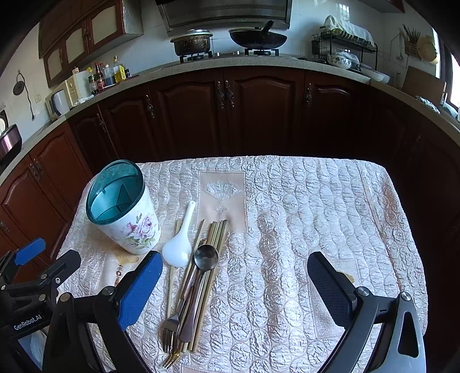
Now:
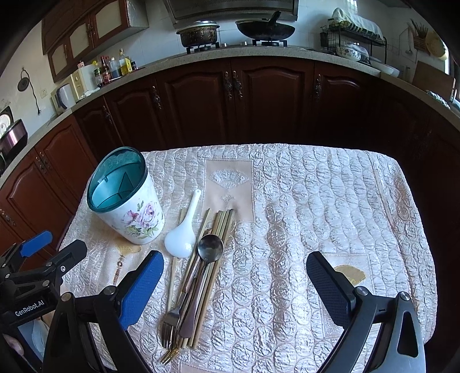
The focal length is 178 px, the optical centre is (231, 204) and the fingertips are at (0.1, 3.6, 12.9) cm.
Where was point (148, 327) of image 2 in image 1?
[149, 333]
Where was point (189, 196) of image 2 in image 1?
[183, 207]
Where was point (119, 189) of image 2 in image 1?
[117, 201]
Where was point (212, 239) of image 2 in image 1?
[208, 249]
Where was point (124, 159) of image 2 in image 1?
[120, 171]
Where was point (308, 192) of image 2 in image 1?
[298, 202]
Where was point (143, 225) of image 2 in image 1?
[141, 236]
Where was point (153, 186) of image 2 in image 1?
[150, 199]
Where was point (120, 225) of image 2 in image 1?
[119, 236]
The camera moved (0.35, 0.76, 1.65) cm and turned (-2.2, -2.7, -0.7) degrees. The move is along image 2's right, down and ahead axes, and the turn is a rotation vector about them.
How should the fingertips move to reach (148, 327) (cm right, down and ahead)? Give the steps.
Same point in image 1: (149, 333)
Lens distortion: too large to triangulate
Depth ≈ 19.3 cm
Right of the camera ≈ -12.2 cm
Down from the camera ≈ 18.2 cm
Offset = (right, down, depth) − fingertips = (-12.2, 18.2, 19.3) − (0.1, 3.6, 12.9) = (-12.3, 14.6, 6.4) cm
Is that point where the fingertips would close? no
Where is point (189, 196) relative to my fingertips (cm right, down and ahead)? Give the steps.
Same point in image 1: (183, 207)
Lens distortion: small
Corrected for the turn = (183, 207) rotated by (2.2, 2.7, 0.7) degrees = (192, 200)
Shift in y = 200 − 196 = 4 px, too small to triangulate
Depth ≈ 35.3 cm
Right of the camera ≈ -8.6 cm
Down from the camera ≈ -1.5 cm
Offset = (right, down, depth) − fingertips = (-8.6, -1.5, 35.3) − (0.1, 3.6, 12.9) = (-8.7, -5.1, 22.4) cm
Is that point where the fingertips would close? no
